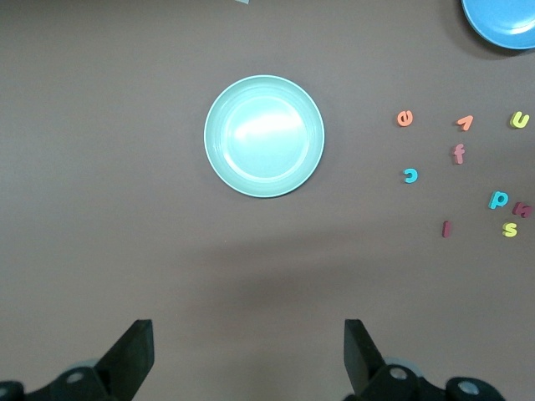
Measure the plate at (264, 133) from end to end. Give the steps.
Physical size ~ 19.7 cm
Endpoints: (264, 75), (264, 196)
Size in the image = 196 - 75 = 121 px
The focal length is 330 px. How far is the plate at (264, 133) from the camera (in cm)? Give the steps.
Depth = focal length * physical size / size in the image = 330 * 19.7 / 121 = 53.7 cm
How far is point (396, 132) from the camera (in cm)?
55.0
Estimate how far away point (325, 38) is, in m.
0.54
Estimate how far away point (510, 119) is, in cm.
54.4
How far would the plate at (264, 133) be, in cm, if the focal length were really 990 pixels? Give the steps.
Depth = focal length * physical size / size in the image = 990 * 19.7 / 121 = 161.2 cm
